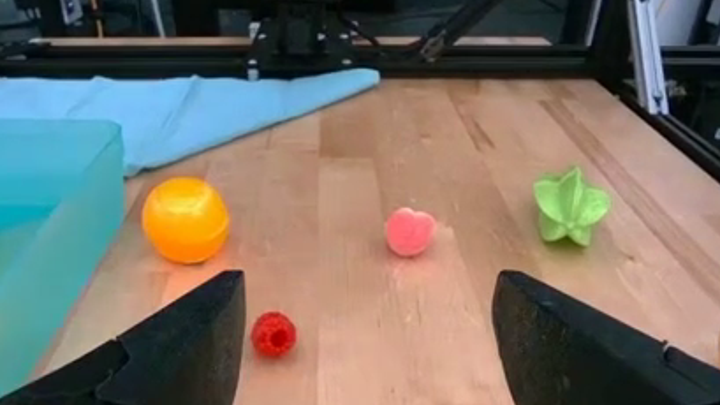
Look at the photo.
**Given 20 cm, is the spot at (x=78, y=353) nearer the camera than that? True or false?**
false

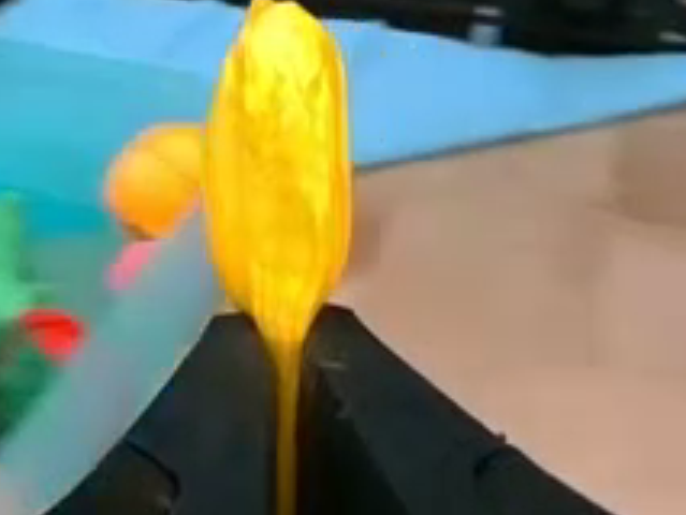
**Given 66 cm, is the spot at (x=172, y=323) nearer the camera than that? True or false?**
true

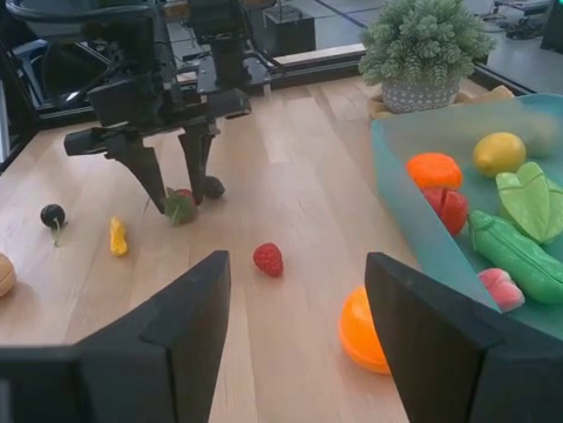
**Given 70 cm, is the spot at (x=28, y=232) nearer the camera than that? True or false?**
true

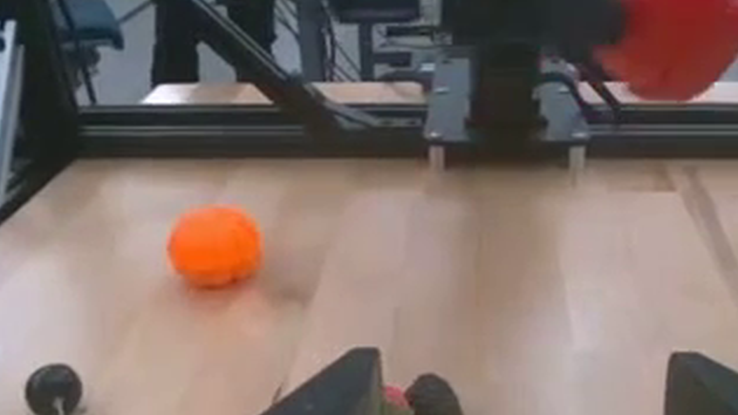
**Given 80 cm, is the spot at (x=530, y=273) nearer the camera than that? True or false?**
true

